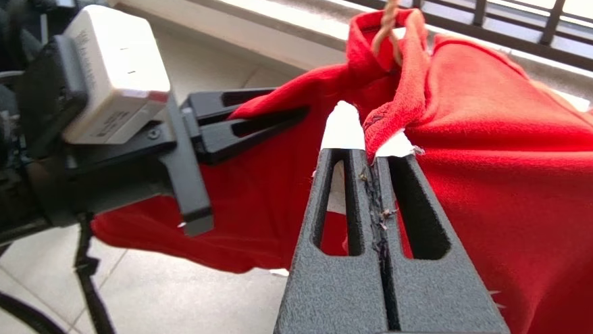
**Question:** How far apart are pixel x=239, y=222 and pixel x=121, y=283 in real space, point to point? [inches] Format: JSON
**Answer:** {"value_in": 39}

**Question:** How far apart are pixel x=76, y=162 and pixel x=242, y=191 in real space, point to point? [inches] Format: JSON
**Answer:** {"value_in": 4}

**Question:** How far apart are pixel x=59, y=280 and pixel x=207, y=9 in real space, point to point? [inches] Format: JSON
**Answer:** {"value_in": 33}

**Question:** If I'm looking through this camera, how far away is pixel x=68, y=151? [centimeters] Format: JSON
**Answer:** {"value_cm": 21}

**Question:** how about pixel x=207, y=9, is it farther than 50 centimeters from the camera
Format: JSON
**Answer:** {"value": true}

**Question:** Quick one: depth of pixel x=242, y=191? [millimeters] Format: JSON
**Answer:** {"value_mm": 277}

